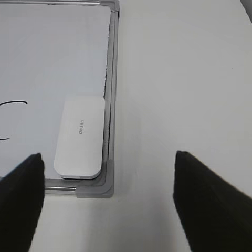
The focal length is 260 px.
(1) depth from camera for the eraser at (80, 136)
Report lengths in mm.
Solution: It's about 367 mm away.
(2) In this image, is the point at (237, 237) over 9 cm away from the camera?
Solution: nope
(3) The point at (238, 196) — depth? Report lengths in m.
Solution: Somewhere near 0.087 m.
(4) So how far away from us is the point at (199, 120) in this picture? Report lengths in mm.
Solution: Maybe 406 mm.
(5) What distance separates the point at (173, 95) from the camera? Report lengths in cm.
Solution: Maybe 43.3 cm.
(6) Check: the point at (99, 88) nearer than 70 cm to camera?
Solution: yep
